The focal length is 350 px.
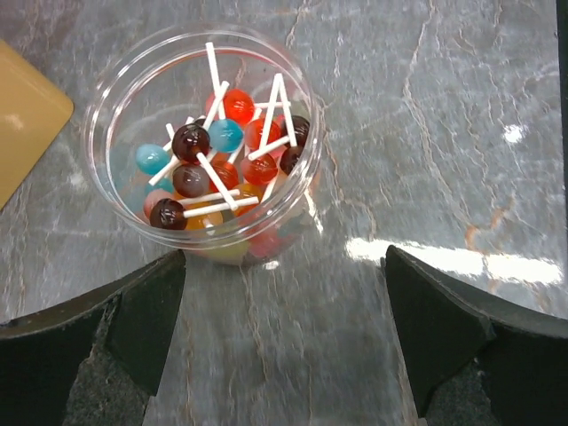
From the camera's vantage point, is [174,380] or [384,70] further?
[384,70]

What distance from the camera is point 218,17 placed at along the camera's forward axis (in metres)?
0.212

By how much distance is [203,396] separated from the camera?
0.487 ft

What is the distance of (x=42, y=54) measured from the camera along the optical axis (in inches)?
8.68

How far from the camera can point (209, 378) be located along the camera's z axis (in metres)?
0.150

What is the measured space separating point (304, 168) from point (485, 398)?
91 mm

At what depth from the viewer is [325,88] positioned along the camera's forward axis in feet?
0.616

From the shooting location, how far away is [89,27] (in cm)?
22.3

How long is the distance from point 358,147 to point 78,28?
19.9 centimetres

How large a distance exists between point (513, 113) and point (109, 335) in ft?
0.638

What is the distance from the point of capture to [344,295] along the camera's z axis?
154 millimetres

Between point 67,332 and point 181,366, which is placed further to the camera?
point 181,366

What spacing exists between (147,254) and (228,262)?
0.144 ft

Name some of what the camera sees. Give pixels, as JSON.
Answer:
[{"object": "lollipop jar", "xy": [105, 124]}]

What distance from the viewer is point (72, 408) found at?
0.074 metres

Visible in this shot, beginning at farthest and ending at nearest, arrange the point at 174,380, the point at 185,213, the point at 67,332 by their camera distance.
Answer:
the point at 174,380 → the point at 185,213 → the point at 67,332

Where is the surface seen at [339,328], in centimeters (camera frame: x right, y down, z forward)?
(2.2, 5.0, 15.0)

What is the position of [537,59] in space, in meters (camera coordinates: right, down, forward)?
(0.128, -0.080, 0.177)
